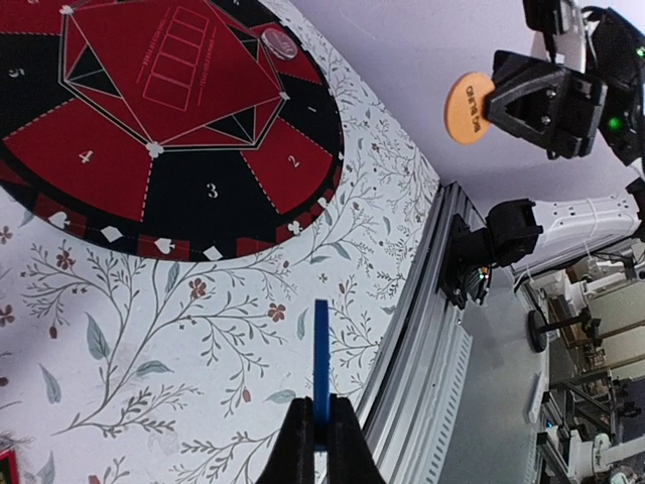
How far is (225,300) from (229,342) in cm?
3.3

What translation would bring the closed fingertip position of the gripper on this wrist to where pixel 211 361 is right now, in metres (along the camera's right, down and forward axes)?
(-0.081, 0.041, 0.142)

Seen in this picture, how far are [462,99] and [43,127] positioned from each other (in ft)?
1.00

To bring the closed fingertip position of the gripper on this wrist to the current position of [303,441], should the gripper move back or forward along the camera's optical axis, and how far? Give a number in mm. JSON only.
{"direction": "back", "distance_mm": 23}

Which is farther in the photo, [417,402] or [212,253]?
[417,402]

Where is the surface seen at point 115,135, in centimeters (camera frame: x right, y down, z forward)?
(-17.1, -8.5, 24.5)

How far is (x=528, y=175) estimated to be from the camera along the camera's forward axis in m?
0.63

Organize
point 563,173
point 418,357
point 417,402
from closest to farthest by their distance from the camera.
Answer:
point 417,402 < point 418,357 < point 563,173

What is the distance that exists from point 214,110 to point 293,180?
0.11 m

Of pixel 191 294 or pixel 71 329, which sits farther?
pixel 191 294

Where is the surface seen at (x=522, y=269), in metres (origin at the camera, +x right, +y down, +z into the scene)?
(0.493, 0.079, 0.733)

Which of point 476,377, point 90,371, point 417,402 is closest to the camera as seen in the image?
point 90,371

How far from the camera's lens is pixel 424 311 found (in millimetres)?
438

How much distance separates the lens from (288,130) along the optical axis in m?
0.39

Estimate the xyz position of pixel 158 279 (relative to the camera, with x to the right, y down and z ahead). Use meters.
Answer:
(-0.118, 0.031, 0.234)

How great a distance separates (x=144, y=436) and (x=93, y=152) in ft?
0.70

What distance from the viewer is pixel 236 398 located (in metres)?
0.24

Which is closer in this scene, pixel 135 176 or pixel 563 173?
pixel 135 176

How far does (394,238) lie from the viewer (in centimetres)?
45.5

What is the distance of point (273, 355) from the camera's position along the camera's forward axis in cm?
27.2

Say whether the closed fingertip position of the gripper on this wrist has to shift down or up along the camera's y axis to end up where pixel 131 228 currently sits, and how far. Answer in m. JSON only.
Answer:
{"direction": "up", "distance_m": 0.058}

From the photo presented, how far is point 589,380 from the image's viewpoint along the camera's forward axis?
2.55 metres

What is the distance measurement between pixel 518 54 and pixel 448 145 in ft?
1.53

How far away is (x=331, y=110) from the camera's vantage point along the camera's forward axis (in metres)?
0.47

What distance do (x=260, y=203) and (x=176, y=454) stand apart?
228 millimetres

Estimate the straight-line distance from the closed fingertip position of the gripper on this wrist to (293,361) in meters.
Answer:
0.20

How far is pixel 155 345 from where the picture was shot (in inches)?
8.40
